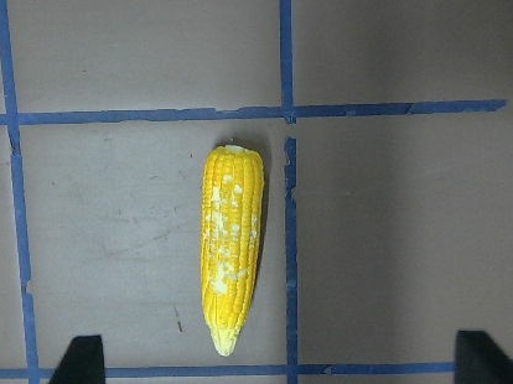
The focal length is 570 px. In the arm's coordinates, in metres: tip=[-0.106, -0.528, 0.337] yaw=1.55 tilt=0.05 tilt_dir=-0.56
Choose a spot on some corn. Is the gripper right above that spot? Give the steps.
Corn: pixel (233, 250)
Going straight down, the gripper lands at: (254, 156)
Error right in the image ~ -0.018 m
Error up in the image ~ -0.070 m
Image right, in the arm's axes = (cos(yaw), sin(yaw)) = (cos(1.55), sin(1.55)) = (0.021, 1.000)
Image up, in the arm's axes = (-sin(yaw), cos(yaw)) = (-1.000, 0.021)
Move = error right * image right + error up * image up = -0.018 * (0.021, 1.000) + (-0.070) * (-1.000, 0.021) = (0.070, -0.019) m
New position = tip + move = (-0.106, -0.528) + (0.070, -0.019) = (-0.036, -0.547) m
Distance to move = sqrt(0.070**2 + (-0.019)**2) = 0.073 m
Lined up (within 0.02 m)? 0.073 >= 0.02, so no
